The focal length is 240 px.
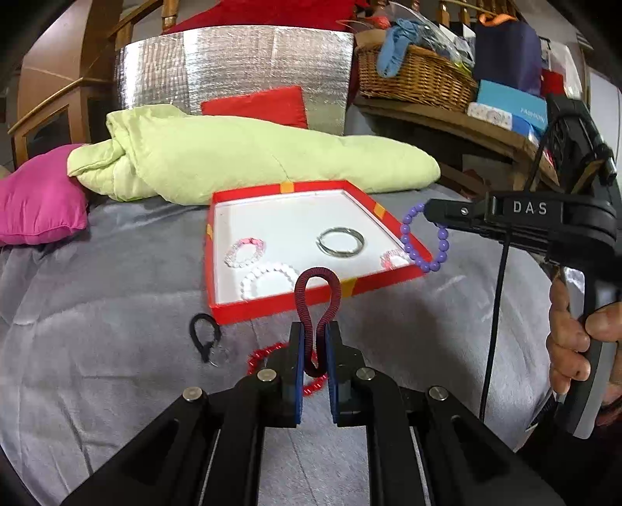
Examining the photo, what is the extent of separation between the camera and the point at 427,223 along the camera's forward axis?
415 millimetres

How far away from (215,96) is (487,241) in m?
1.016

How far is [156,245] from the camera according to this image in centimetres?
31.8

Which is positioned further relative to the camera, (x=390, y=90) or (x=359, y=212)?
(x=390, y=90)

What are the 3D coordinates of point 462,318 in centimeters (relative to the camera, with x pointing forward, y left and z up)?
(23.6, -18.0, -6.0)

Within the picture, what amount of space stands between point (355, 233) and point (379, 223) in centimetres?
6.4

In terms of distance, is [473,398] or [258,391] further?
[473,398]

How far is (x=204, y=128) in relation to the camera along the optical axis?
1.149 feet

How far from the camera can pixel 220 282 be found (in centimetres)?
26.2

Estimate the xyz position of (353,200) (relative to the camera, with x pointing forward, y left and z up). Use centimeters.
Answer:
(43.7, -8.3, 12.7)

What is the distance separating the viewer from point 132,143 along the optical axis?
0.980 feet

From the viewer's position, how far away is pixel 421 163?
493mm

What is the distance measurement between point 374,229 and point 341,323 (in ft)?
0.608

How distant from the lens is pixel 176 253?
11.92 inches

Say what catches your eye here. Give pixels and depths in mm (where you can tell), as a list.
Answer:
- white bead bracelet (268, 278)
- red tray (311, 301)
- metal bangle (341, 241)
- red bead bracelet (260, 356)
- purple bead bracelet (421, 237)
- wicker basket (411, 74): 526 mm

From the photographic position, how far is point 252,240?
0.316 metres

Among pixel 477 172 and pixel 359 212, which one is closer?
pixel 359 212

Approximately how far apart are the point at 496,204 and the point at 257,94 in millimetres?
960
